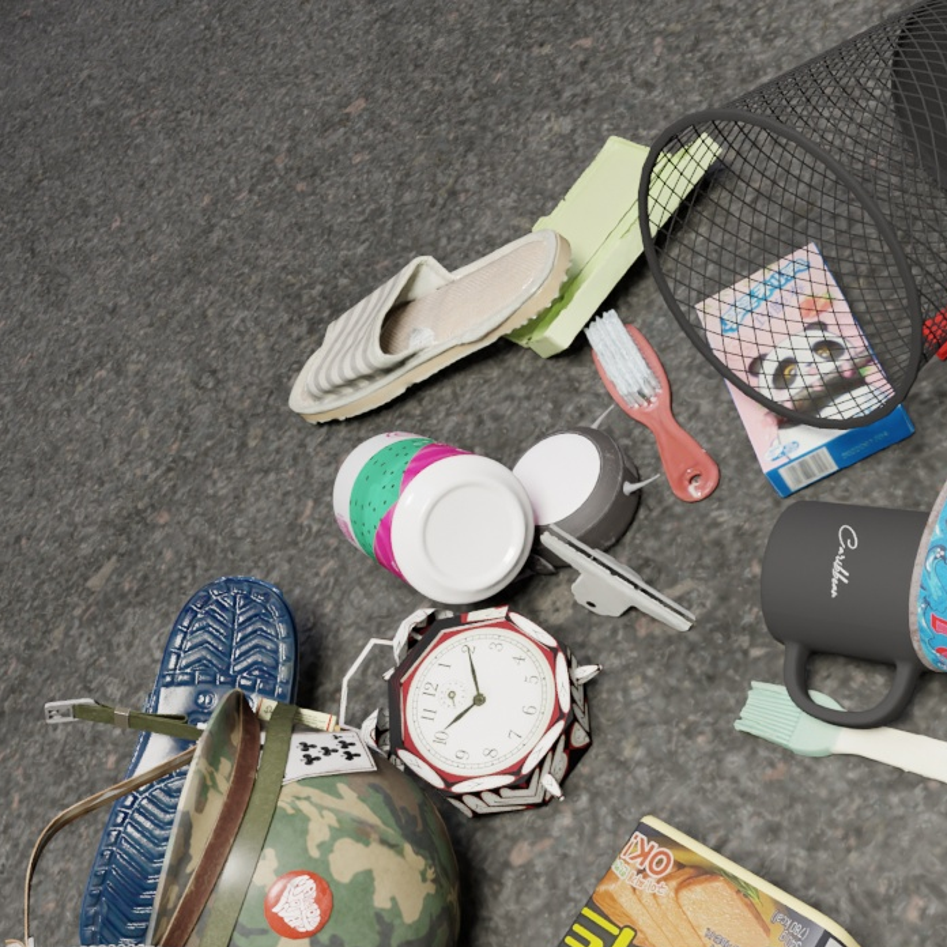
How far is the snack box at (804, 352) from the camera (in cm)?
76.4
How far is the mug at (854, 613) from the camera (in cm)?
63.3
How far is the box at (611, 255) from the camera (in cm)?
91.1
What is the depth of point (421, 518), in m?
0.745
